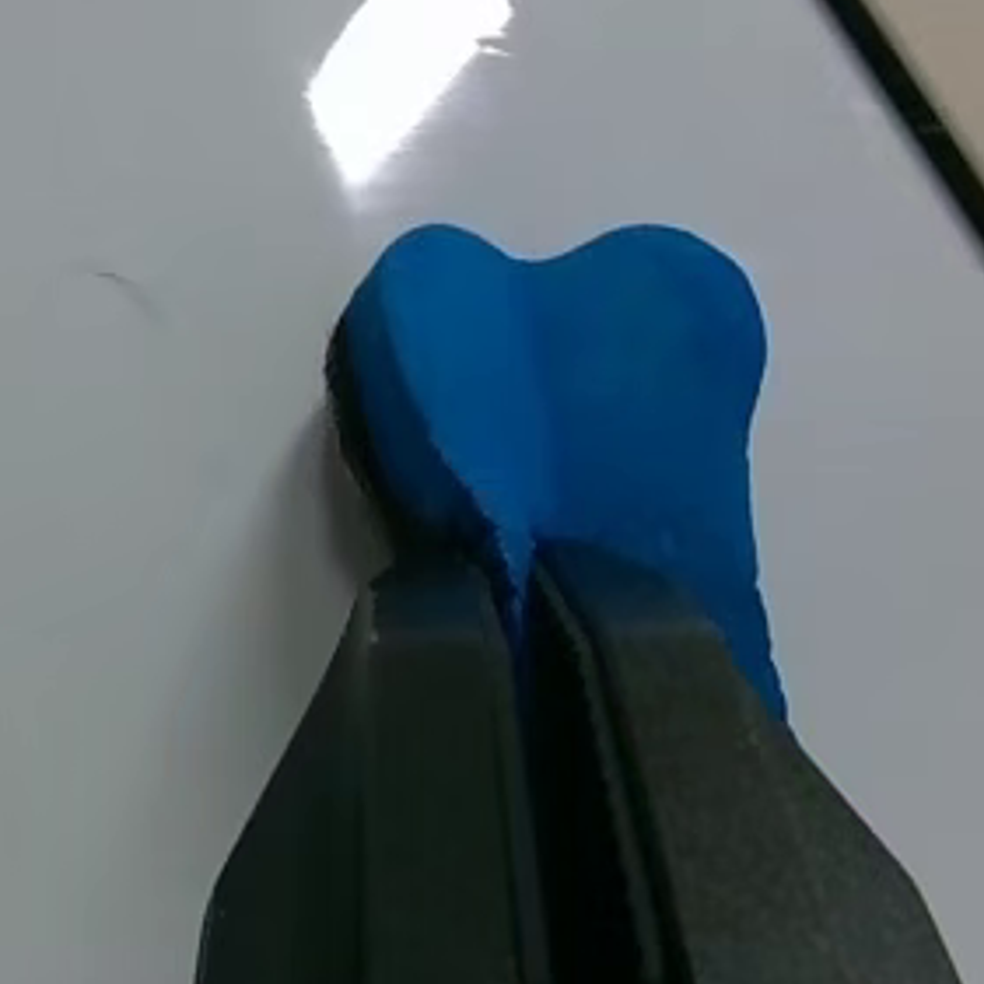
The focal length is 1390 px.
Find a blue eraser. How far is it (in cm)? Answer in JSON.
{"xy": [565, 397], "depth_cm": 10.8}
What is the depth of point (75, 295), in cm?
12.6
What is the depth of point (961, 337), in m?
0.138
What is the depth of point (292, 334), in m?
0.127
